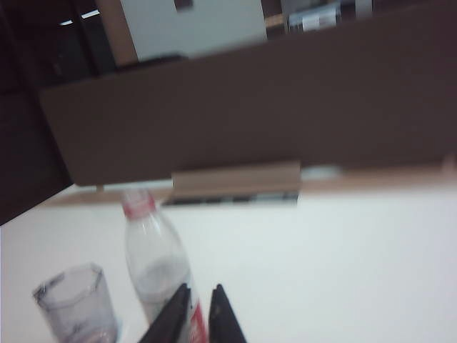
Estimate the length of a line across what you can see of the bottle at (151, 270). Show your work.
Actual span ≈ 6.0 cm
Edge pixels: (131, 276), (188, 260)
Span in pixels = √((188 − 131)² + (276 − 260)²) = 59 px
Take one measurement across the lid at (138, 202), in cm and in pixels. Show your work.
Actual span ≈ 3.1 cm
Edge pixels: (123, 205), (154, 201)
Span in pixels = √((154 − 123)² + (205 − 201)²) = 31 px
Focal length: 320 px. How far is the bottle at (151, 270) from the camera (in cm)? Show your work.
Depth = focal length × actual span ÷ span in pixels = 320 × 6.0 ÷ 59 = 32.5 cm
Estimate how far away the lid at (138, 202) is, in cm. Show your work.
Depth = focal length × actual span ÷ span in pixels = 320 × 3.1 ÷ 31 = 32.0 cm
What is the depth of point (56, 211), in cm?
101.7
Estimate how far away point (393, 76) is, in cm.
67.4
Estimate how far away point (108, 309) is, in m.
0.438
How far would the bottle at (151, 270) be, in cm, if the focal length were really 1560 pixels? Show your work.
Depth = focal length × actual span ÷ span in pixels = 1560 × 6.0 ÷ 59 = 158.6 cm
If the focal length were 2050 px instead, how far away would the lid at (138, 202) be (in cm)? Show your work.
Depth = focal length × actual span ÷ span in pixels = 2050 × 3.1 ÷ 31 = 205.0 cm
